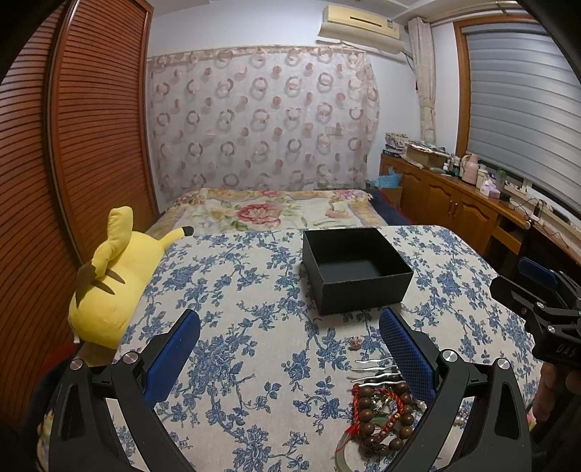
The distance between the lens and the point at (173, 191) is 80.9in.
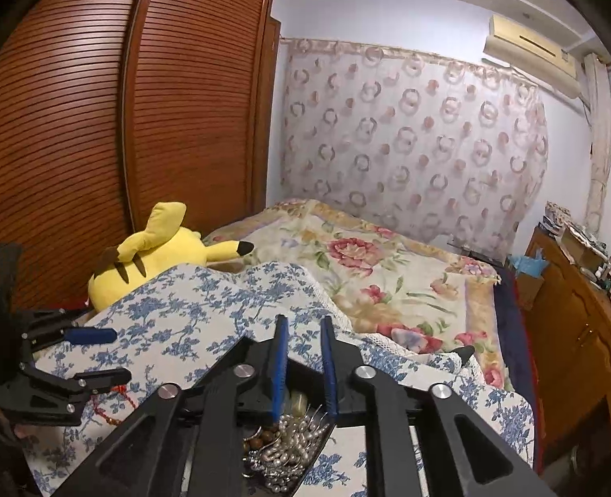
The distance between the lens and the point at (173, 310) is 13.5in.
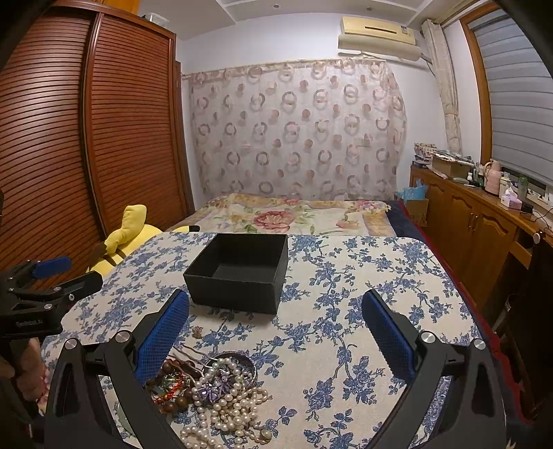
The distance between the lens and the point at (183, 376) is 6.7in.
